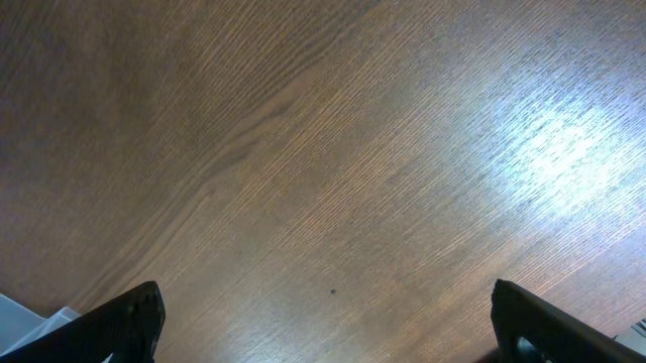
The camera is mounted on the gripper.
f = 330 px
Point (544, 173) is it farther from camera than point (625, 311)? Reply YES or NO.
NO

depth check: point (588, 143) vs point (412, 294), which is farther
Use a full sentence.
Ranking point (588, 143) and point (412, 294) by depth, the farther comes out as point (412, 294).

Find the distance between point (544, 173) and point (555, 225). Use a full sentence.
Going straight from point (544, 173) to point (555, 225) covers 5.1 centimetres.

At what distance from the camera does point (586, 290) appear? Use a full sentence.
Looking through the camera, point (586, 290) is about 30.2 centimetres away.

How far back from the lens is point (555, 225)? Use a full sentence.
Point (555, 225) has a depth from the camera of 28.0 centimetres.

Tell me the distance from the camera to point (142, 246). Use a full sentence.
From the lens, point (142, 246) is about 30.0 centimetres away.

